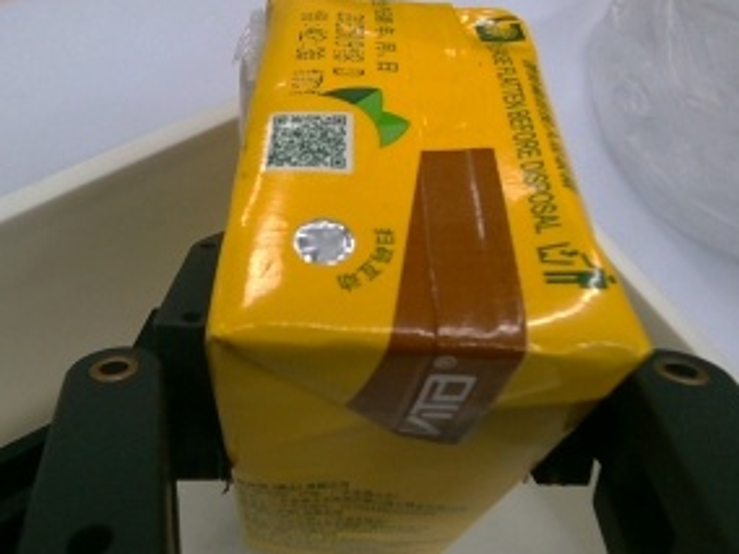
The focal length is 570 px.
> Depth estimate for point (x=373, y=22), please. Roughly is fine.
Somewhere near 9 cm.
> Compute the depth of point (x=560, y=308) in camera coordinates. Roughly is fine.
The depth is 6 cm.
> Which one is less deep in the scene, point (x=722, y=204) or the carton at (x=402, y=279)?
The carton at (x=402, y=279) is the nearer one.
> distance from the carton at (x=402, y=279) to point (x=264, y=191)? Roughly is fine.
About 2 cm, straight-line.
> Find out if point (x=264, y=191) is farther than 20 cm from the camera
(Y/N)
N
